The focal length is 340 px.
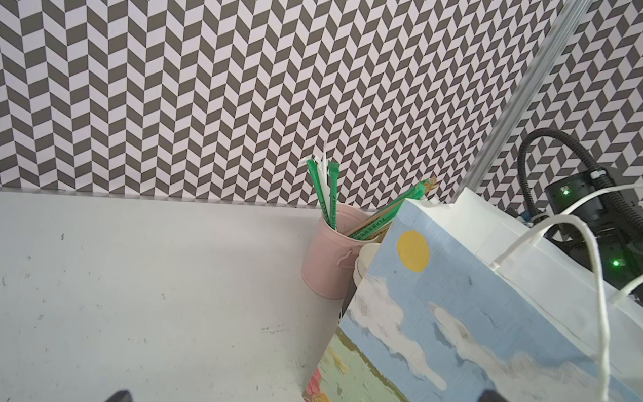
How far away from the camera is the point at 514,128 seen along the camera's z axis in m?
0.91

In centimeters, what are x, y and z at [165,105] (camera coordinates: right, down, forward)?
(-26.4, -14.9, 55.8)

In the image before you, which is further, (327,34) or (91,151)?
(327,34)

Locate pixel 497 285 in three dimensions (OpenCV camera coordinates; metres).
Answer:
(0.113, 0.052, 0.230)

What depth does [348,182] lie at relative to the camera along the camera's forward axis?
811mm

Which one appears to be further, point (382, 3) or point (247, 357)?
point (382, 3)

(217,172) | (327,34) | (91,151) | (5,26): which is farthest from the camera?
(217,172)

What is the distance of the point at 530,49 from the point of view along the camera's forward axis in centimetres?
83.1

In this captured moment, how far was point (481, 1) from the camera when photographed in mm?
708

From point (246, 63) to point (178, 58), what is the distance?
0.11 m

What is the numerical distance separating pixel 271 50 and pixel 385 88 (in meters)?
0.26

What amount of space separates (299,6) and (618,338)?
56.2 cm

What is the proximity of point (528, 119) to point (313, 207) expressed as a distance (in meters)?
0.57

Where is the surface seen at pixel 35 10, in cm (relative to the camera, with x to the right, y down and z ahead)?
(-38.4, -23.6, 43.2)

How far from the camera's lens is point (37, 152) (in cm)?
51.0

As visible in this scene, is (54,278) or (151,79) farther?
(151,79)

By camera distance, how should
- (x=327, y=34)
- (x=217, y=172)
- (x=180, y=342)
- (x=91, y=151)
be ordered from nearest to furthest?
(x=180, y=342)
(x=91, y=151)
(x=327, y=34)
(x=217, y=172)

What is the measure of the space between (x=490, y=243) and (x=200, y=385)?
1.097 feet

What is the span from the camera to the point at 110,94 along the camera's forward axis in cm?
51.5

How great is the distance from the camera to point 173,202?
0.61 meters

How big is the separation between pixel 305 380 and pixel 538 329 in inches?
11.32

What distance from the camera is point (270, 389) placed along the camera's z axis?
15.33 inches

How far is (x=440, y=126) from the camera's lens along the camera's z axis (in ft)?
2.75
